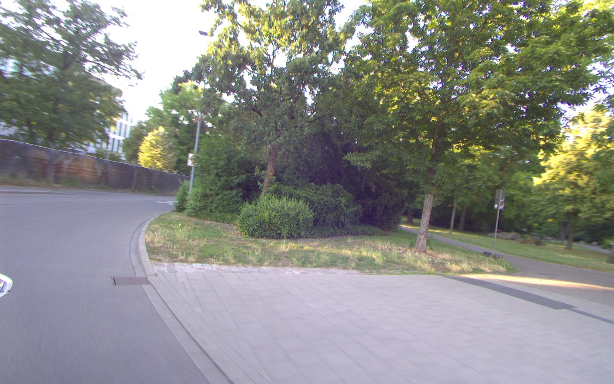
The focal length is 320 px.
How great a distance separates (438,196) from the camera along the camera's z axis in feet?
39.8

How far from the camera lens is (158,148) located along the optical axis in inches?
1348

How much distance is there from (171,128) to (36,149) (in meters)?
33.2

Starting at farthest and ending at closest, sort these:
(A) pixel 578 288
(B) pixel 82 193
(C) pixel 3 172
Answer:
(B) pixel 82 193
(C) pixel 3 172
(A) pixel 578 288

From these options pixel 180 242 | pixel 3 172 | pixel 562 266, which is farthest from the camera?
pixel 3 172

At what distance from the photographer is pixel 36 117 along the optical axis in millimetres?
19441

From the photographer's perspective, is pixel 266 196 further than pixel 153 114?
No

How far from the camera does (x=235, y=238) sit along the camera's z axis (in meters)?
10.0

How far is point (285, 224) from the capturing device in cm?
1044

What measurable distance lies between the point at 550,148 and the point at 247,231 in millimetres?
11092

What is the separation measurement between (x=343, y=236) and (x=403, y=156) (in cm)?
463

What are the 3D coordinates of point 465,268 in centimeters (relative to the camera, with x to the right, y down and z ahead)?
(497, 206, 1000)

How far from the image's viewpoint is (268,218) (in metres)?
10.2

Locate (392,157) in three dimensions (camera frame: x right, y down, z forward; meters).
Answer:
(3.06, -1.49, 11.42)

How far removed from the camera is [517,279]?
9496 mm

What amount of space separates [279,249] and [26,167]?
18679 millimetres

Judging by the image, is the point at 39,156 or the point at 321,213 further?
the point at 39,156

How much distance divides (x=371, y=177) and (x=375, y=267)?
9094 millimetres

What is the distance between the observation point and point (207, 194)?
14.0 m

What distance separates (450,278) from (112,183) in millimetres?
26228

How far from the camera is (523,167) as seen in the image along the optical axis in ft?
142

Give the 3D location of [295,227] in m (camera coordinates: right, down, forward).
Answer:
(-0.44, 0.89, 10.73)

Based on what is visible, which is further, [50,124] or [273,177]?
[50,124]
